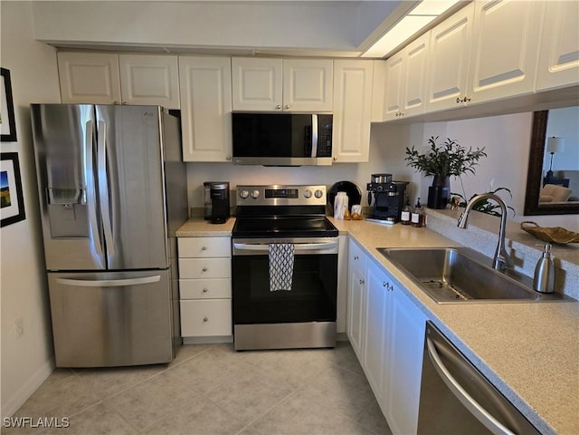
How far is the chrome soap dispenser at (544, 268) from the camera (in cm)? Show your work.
Opposite edges: (546, 243), (542, 293)
Physical size ≈ 20.3 cm
Size in pixels = sqrt((546 - 542)^2 + (293 - 243)^2) = 50 px
Focal length ≈ 370 px
Distance from the camera = focal length * physical size / size in pixels = 370 * 20.3 / 50 = 150.2 cm
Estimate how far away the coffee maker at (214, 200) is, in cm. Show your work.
Opposite edges: (216, 181), (217, 223)
Physical size ≈ 33.1 cm
Size in pixels = sqrt((217 - 216)^2 + (223 - 181)^2) = 42 px
Distance from the camera = focal length * physical size / size in pixels = 370 * 33.1 / 42 = 291.6 cm
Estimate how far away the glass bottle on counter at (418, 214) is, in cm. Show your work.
Opposite edges: (419, 197), (418, 227)
Physical size ≈ 22.2 cm
Size in pixels = sqrt((419 - 418)^2 + (227 - 197)^2) = 30 px
Distance from the camera = focal length * physical size / size in pixels = 370 * 22.2 / 30 = 273.8 cm
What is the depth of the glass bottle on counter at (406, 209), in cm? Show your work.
Opposite edges: (408, 195), (404, 224)
Physical size ≈ 22.3 cm
Size in pixels = sqrt((408 - 404)^2 + (224 - 195)^2) = 29 px
Distance from the camera = focal length * physical size / size in pixels = 370 * 22.3 / 29 = 284.5 cm
